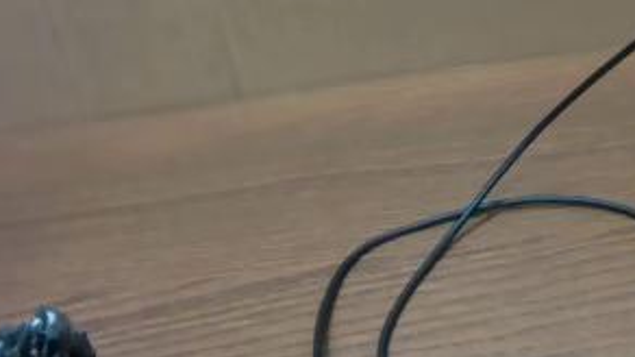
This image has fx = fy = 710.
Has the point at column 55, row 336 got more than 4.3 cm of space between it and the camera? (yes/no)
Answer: Yes
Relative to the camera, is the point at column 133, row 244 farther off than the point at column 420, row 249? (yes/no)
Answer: Yes
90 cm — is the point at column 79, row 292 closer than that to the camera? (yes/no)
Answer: Yes
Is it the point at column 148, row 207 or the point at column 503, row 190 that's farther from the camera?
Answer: The point at column 148, row 207
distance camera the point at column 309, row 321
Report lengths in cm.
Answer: 38.6 cm
